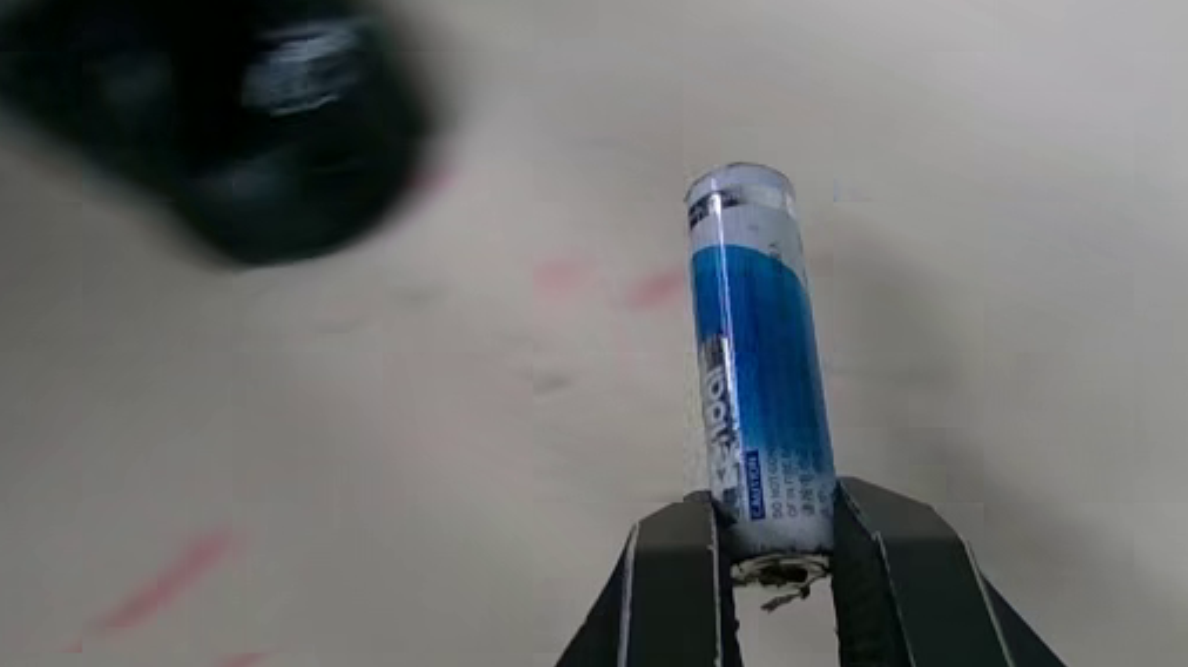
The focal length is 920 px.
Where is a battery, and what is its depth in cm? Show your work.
Pixel: (757, 391)
Edges: (697, 367), (816, 354)
Size in the image = √((816 − 697)² + (367 − 354)²) = 120 px
Physical size ≈ 1.4 cm
Distance from the camera = focal length × physical size / size in the image = 920 × 1.4 / 120 = 10.7 cm
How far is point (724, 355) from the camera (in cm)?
10.3
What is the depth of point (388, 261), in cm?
17.7
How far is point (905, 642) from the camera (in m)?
0.066
